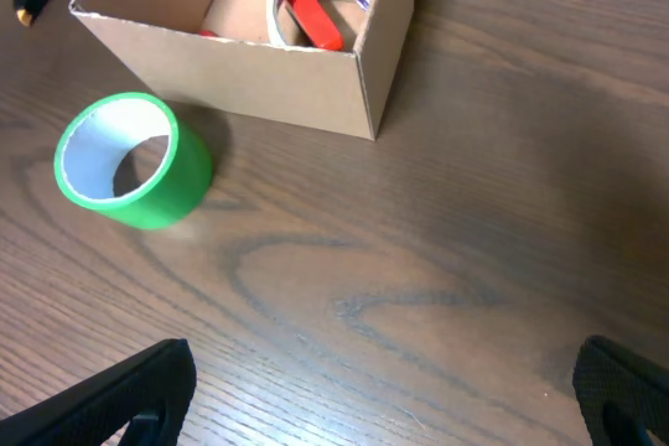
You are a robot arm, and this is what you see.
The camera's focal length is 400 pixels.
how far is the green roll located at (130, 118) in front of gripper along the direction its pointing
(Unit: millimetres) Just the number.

234

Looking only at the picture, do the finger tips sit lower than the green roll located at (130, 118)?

yes

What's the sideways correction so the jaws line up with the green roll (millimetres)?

left 192

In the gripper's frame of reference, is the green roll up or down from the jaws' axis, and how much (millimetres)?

up 17

